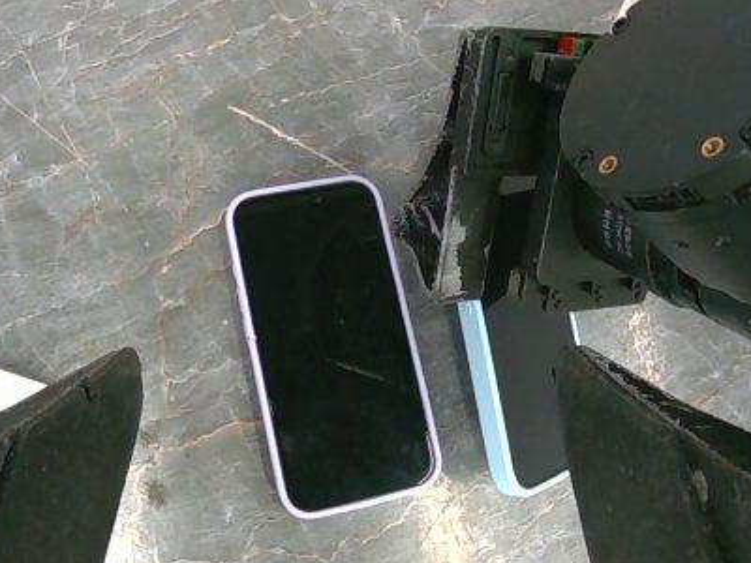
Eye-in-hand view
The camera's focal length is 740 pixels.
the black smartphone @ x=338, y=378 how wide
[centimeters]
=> 7.5 cm
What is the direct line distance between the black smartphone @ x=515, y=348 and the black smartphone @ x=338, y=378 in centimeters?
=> 8.0 cm
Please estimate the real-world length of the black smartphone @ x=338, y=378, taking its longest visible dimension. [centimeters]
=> 14.9 cm
